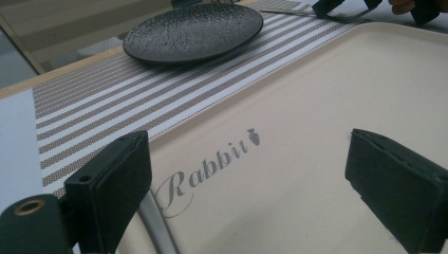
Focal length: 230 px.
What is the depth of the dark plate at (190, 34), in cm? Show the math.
True size: about 20.0 cm
Edge pixels: (123, 45), (262, 22)
Apparent size = sqrt((262 - 123)^2 + (45 - 22)^2) = 141 px
Distance from the camera = focal length * true size / apparent size = 230 * 20.0 / 141 = 32.6 cm
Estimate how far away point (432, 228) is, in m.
0.061
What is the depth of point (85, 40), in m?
1.215
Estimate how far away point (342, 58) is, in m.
0.267
